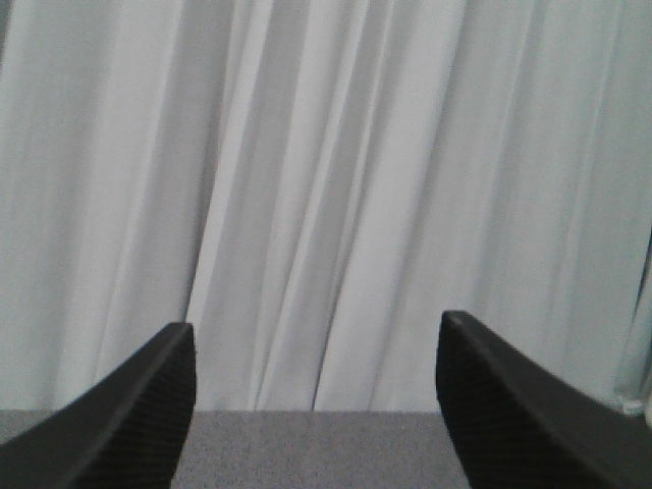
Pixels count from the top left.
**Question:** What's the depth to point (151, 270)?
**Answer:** I'd say 703 mm.

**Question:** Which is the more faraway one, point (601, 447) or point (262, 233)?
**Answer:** Point (262, 233), it's more distant.

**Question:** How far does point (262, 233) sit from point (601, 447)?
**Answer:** Somewhere around 704 mm.

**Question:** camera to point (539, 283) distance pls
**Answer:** 922 mm from the camera.

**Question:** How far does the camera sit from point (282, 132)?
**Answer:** I'd estimate 752 mm.

